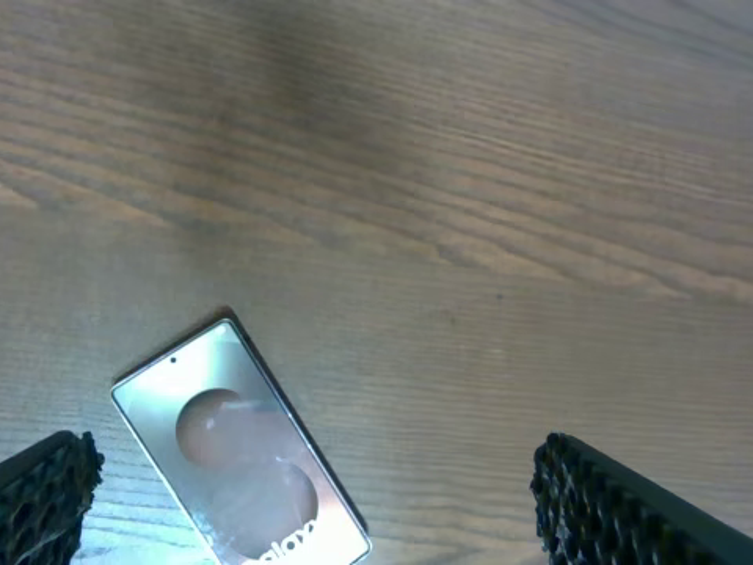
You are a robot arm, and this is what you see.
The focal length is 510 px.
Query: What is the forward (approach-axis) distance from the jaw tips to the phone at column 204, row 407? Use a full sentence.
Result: To be level with the phone at column 204, row 407, the gripper must still advance 6.1 in.
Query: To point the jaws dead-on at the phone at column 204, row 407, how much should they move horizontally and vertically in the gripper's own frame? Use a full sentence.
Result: The in-plane displacement from the gripper axis to the phone at column 204, row 407 amounts to 2.5 in left and 4.5 in down.
